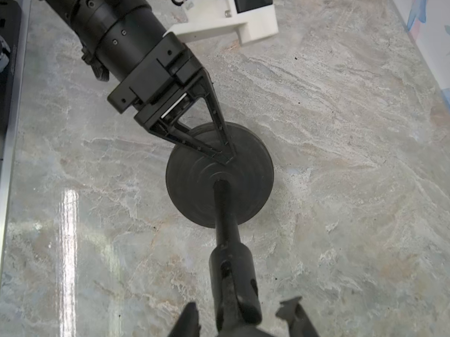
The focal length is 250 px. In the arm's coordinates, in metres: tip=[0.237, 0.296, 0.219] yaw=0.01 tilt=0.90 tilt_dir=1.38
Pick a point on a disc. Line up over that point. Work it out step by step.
Disc: at (193, 171)
Where the gripper would land: (238, 312)
Error right in the picture ~ -0.024 m
Error up in the picture ~ 0.104 m
Picture right, in the arm's axes = (cos(yaw), sin(yaw)) = (cos(0.01), sin(0.01)) = (1.000, 0.010)
Picture up, in the arm's axes = (-sin(yaw), cos(yaw)) = (-0.010, 1.000)
Move = error right * picture right + error up * picture up = -0.024 * (1.000, 0.010) + 0.104 * (-0.010, 1.000) = (-0.025, 0.104) m
New position = tip + move = (0.237, 0.296) + (-0.025, 0.104) = (0.212, 0.400) m
Distance to move = sqrt((-0.025)**2 + 0.104**2) = 0.107 m
Lined up before moving (within 0.02 m)? 0.107 >= 0.02, so no
